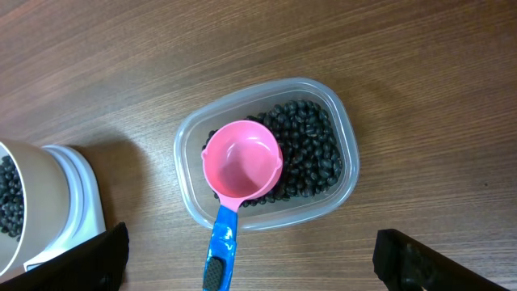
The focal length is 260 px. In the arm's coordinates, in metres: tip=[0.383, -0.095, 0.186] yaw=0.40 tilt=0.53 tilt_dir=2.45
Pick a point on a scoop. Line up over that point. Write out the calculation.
Scoop: pixel (241, 154)
Where the gripper would land: (300, 188)
Offset right in the image: about -0.060 m
Offset up in the image: about 0.032 m
Image right, in the arm's axes = (cos(yaw), sin(yaw)) = (cos(0.40), sin(0.40)) = (0.921, 0.389)
Image up, in the arm's axes = (-sin(yaw), cos(yaw)) = (-0.389, 0.921)
Move = offset right * image right + offset up * image up = -0.060 * (0.921, 0.389) + 0.032 * (-0.389, 0.921) = (-0.068, 0.006) m
New position = tip + move = (0.383, -0.095) + (-0.068, 0.006) = (0.315, -0.089) m
Length of the move = sqrt((-0.068)^2 + 0.006^2) = 0.068 m
Lined up already (within 0.02 m)? 0.068 >= 0.02, so no
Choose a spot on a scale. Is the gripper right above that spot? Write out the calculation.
Scale: pixel (85, 226)
Where the gripper would land: (300, 188)
Offset right in the image: about -0.288 m
Offset up in the image: about -0.065 m
Image right, in the arm's axes = (cos(yaw), sin(yaw)) = (cos(0.40), sin(0.40)) = (0.921, 0.389)
Image up, in the arm's axes = (-sin(yaw), cos(yaw)) = (-0.389, 0.921)
Move = offset right * image right + offset up * image up = -0.288 * (0.921, 0.389) + (-0.065) * (-0.389, 0.921) = (-0.240, -0.172) m
New position = tip + move = (0.383, -0.095) + (-0.240, -0.172) = (0.143, -0.267) m
Length of the move = sqrt((-0.240)^2 + (-0.172)^2) = 0.295 m
Lined up (within 0.02 m)? 0.295 >= 0.02, so no
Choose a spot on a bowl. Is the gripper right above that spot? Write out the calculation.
Bowl: pixel (40, 172)
Where the gripper would land: (300, 188)
Offset right in the image: about -0.288 m
Offset up in the image: about 0.011 m
Image right, in the arm's axes = (cos(yaw), sin(yaw)) = (cos(0.40), sin(0.40)) = (0.921, 0.389)
Image up, in the arm's axes = (-sin(yaw), cos(yaw)) = (-0.389, 0.921)
Move = offset right * image right + offset up * image up = -0.288 * (0.921, 0.389) + 0.011 * (-0.389, 0.921) = (-0.270, -0.102) m
New position = tip + move = (0.383, -0.095) + (-0.270, -0.102) = (0.113, -0.197) m
Length of the move = sqrt((-0.270)^2 + (-0.102)^2) = 0.289 m
Lined up (within 0.02 m)? 0.289 >= 0.02, so no
